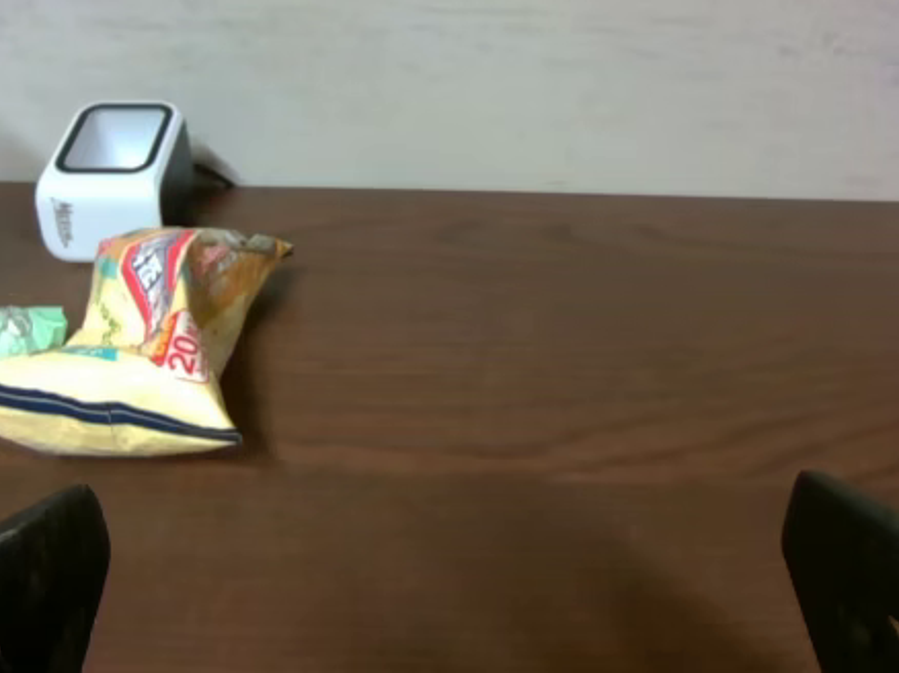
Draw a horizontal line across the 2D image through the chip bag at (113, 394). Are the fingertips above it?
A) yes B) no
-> B
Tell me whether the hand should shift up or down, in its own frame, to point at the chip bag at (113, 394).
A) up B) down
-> B
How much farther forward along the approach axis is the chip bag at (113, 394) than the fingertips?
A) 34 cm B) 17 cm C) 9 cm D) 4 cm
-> B
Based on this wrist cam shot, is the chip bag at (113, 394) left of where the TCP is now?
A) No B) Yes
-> B
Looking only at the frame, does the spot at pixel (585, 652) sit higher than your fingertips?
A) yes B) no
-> B
